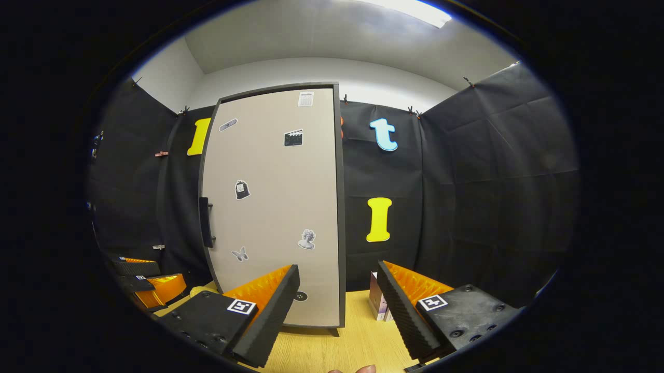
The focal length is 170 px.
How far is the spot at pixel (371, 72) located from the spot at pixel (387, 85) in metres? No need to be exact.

around 0.23 meters

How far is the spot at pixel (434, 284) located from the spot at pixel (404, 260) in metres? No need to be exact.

around 1.16 meters

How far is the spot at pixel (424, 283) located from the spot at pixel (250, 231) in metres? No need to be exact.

around 0.44 meters

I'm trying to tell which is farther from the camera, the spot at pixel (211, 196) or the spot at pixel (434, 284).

the spot at pixel (211, 196)

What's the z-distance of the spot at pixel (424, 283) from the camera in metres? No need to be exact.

around 0.09 meters

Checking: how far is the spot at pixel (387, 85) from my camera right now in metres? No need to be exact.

around 1.18 meters

